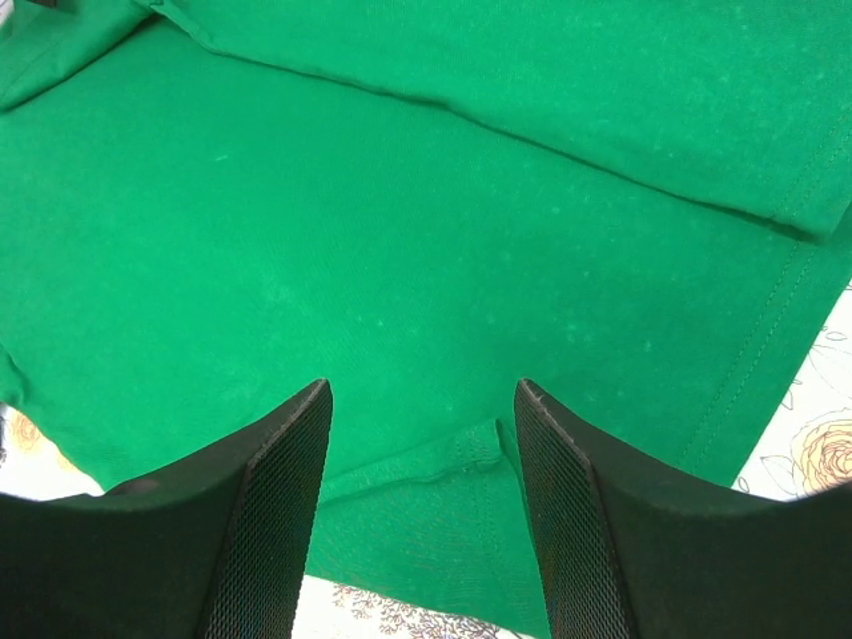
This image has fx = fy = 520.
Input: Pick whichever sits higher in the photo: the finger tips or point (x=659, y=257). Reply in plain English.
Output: Point (x=659, y=257) is higher in the photo.
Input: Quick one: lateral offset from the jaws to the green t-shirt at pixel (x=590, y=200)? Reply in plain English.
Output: The left/right displacement of the green t-shirt relative to the tool tip is 7.3 centimeters right.
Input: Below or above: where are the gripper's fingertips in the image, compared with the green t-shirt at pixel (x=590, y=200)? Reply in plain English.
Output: In the image, the gripper's fingertips are below the green t-shirt at pixel (x=590, y=200).
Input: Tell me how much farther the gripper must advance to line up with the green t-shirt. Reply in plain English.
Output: For the fingertips to be even with the green t-shirt, the arm must advance 10.9 centimeters.
